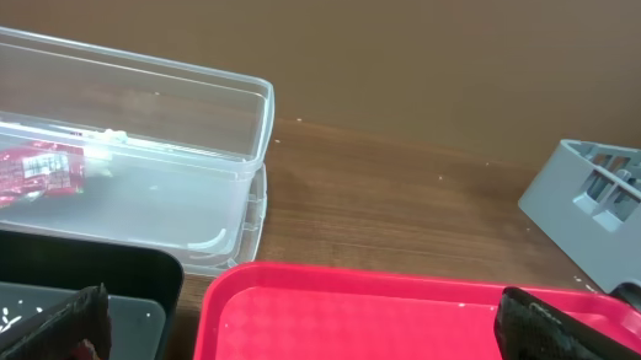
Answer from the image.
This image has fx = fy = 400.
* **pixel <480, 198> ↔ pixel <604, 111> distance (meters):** 0.300
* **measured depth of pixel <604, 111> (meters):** 0.650
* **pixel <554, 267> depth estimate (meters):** 0.445
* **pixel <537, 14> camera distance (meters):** 0.556
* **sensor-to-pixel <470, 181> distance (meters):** 0.577
